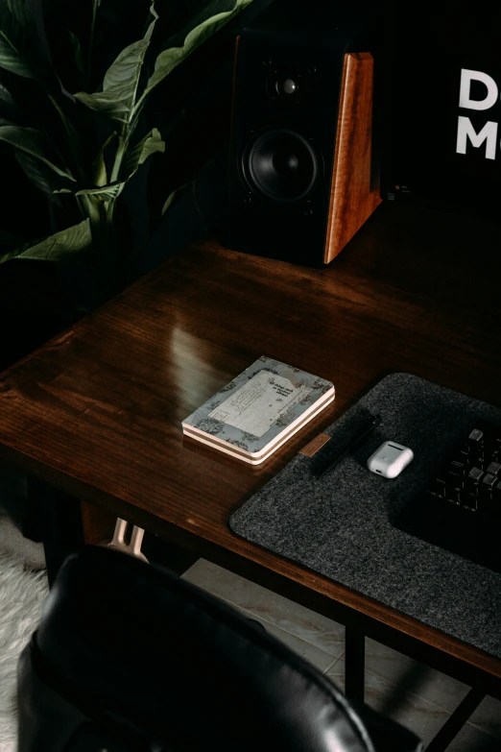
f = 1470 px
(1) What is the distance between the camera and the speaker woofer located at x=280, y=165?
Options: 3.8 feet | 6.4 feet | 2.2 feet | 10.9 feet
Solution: 6.4 feet
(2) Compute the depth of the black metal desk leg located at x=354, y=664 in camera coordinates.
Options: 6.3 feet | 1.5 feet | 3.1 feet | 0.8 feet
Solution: 6.3 feet
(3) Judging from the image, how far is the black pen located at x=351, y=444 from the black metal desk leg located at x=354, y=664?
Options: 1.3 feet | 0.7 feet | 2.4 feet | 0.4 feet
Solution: 1.3 feet
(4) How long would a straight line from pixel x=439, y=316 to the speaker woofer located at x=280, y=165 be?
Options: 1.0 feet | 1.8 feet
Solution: 1.0 feet
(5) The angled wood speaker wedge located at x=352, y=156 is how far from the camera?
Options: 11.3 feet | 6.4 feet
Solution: 6.4 feet
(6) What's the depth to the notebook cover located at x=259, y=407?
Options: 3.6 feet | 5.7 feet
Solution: 5.7 feet
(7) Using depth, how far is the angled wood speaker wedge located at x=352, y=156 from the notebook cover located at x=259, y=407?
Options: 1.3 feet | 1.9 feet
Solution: 1.3 feet
